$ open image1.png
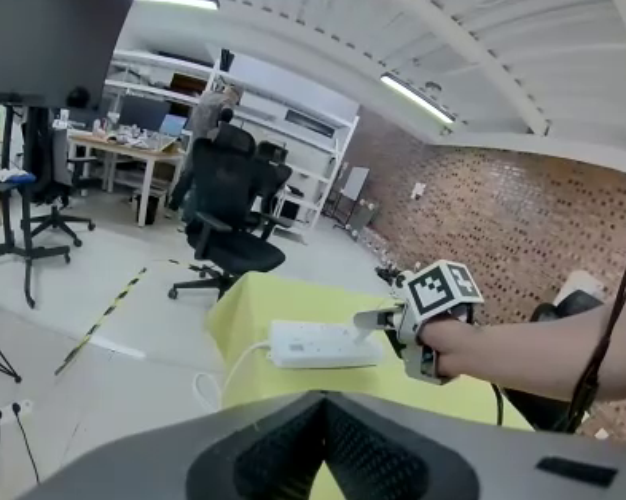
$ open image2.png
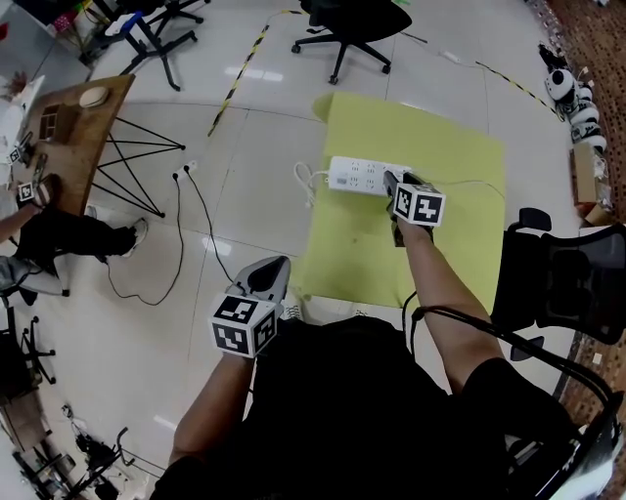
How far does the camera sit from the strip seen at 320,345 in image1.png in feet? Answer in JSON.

{"estimate_ft": 1.3}

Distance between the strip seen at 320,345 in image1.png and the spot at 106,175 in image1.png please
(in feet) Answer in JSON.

{"estimate_ft": 12.2}

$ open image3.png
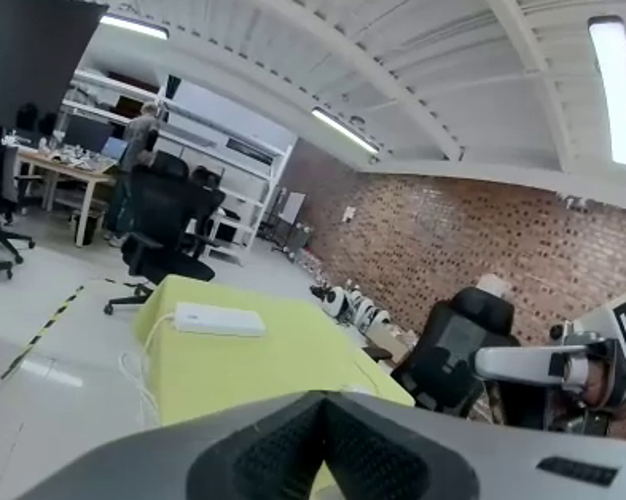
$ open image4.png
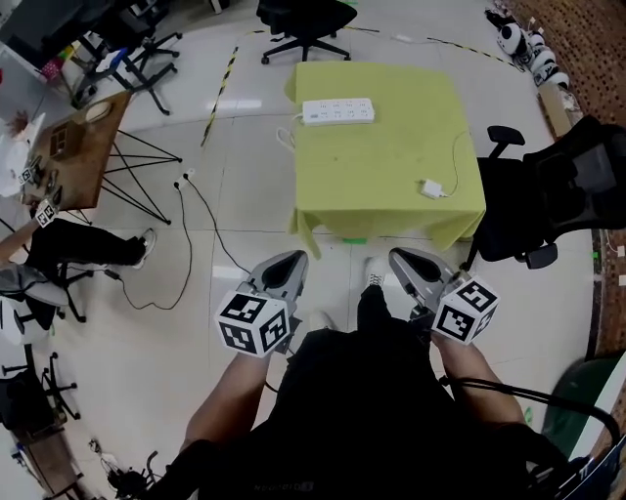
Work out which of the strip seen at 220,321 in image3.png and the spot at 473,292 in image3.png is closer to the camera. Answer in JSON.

{"estimate": "strip seen at 220,321 in image3.png"}

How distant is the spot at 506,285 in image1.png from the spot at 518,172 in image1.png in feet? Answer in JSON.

{"estimate_ft": 4.7}

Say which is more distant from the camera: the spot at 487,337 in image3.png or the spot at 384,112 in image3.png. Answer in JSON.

{"estimate": "spot at 384,112 in image3.png"}

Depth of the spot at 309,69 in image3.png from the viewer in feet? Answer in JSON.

{"estimate_ft": 9.3}

